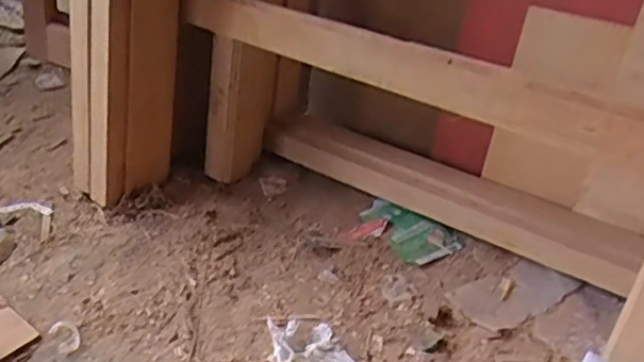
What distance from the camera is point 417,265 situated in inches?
39.76

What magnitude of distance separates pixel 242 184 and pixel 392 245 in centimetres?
27.9

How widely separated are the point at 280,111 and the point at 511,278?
460 millimetres

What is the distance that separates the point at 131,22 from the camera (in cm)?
92.2

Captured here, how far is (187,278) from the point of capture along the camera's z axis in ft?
3.06

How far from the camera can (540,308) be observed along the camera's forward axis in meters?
0.94

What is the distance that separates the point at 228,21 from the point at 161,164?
0.27m

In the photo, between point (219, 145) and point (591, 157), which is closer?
point (591, 157)

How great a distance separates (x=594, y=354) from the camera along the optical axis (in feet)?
2.84

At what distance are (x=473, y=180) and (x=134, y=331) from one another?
58.8 cm

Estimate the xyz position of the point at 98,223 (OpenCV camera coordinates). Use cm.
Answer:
(-35.7, 6.7, 101.4)

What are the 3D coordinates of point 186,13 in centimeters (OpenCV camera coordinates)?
(-20.3, -25.2, 97.0)

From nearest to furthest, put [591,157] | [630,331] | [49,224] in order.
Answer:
[591,157], [630,331], [49,224]

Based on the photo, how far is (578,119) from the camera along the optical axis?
727mm

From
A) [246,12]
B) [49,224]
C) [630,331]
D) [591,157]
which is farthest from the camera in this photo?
[49,224]

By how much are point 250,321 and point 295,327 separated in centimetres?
7.0

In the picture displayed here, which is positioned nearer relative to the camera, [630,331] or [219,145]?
[630,331]

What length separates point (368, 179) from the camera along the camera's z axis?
1.08m

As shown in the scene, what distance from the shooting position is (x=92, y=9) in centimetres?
89.8

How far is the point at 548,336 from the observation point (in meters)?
0.90

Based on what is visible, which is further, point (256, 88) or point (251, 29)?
point (256, 88)

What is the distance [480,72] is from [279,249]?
0.42 meters

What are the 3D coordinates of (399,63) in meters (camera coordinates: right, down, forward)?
(0.094, -0.143, 0.805)
